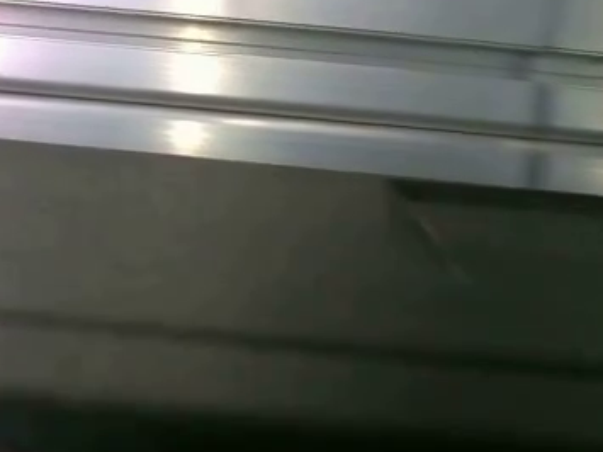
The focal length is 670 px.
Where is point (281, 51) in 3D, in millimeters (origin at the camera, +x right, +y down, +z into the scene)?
(-6, -53, 204)

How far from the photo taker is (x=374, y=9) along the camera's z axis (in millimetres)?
194

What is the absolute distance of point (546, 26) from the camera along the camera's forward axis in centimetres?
19.1

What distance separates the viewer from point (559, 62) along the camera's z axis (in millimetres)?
195

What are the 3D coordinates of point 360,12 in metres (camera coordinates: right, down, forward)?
(0.018, -0.063, 0.195)

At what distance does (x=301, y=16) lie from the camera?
0.197 metres

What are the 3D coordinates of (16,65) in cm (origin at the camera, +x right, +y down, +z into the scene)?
(-8.8, -5.0, 21.5)

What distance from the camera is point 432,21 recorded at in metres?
0.193

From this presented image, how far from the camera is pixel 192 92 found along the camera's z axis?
21.1 cm

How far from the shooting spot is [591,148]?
200 mm

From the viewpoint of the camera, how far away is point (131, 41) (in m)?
0.209

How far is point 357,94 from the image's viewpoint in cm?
20.6
